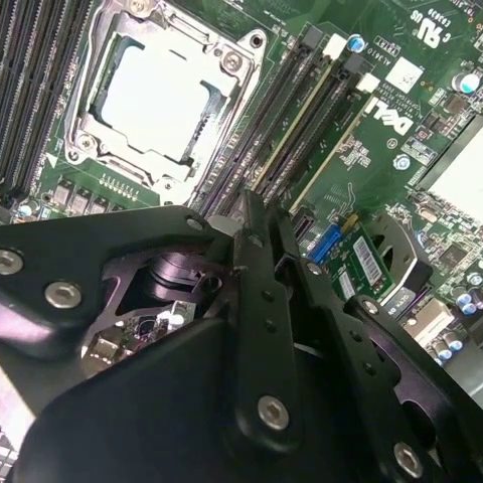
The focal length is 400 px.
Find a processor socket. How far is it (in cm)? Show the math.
Pixel: (164, 86)
Opposite edges: (78, 76), (233, 122)
Size in the image = √((233 − 78)² + (122 − 76)²) = 162 px
Actual size ≈ 7.7 cm
Distance = focal length × actual size ÷ size in the image = 400 × 7.7 ÷ 162 = 19.0 cm
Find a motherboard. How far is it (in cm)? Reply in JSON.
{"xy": [393, 121], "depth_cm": 19.3}
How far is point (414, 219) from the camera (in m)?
0.218
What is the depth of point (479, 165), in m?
0.189
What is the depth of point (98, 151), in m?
0.205
